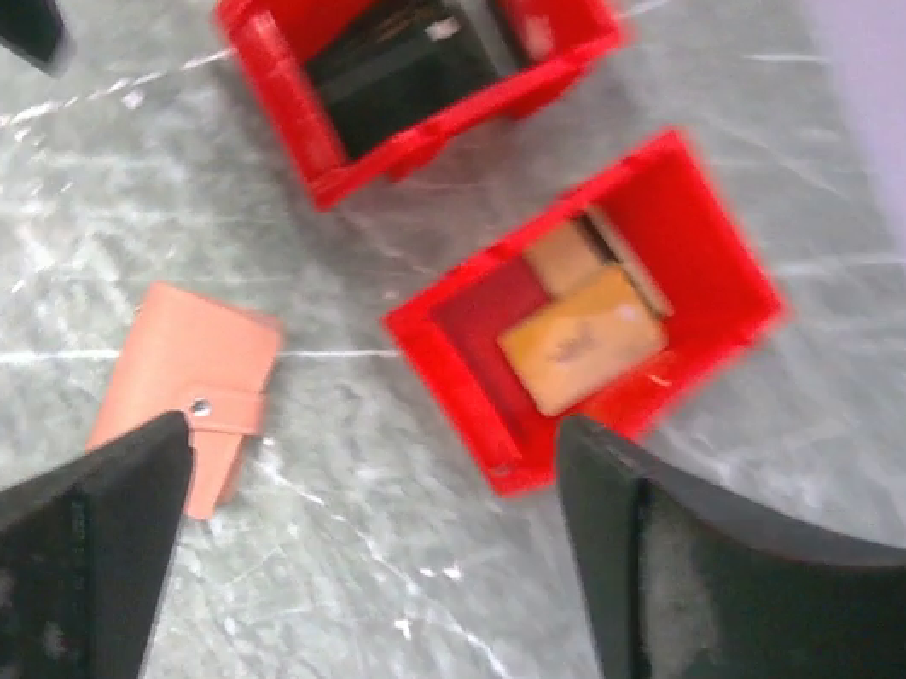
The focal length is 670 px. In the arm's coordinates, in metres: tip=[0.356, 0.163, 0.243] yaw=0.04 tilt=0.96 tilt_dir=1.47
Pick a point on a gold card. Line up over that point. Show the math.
Gold card: pixel (587, 338)
Spot straight below the gripper: (308, 400)
Error right in the image ≈ 0.165 m
Error up in the image ≈ 0.037 m
Image right, in the arm's axes = (cos(yaw), sin(yaw)) = (cos(0.04), sin(0.04)) = (0.999, 0.040)
Image up, in the arm's axes = (-sin(yaw), cos(yaw)) = (-0.040, 0.999)
Move = error right × image right + error up × image up = 0.165 × (0.999, 0.040) + 0.037 × (-0.040, 0.999) = (0.163, 0.044) m
Target = tip + move = (0.356, 0.163) + (0.163, 0.044) = (0.519, 0.207) m
Distance to move = √(0.163² + 0.044²) = 0.169 m
Already lined up (within 0.02 m)? 0.169 ≥ 0.02, so no
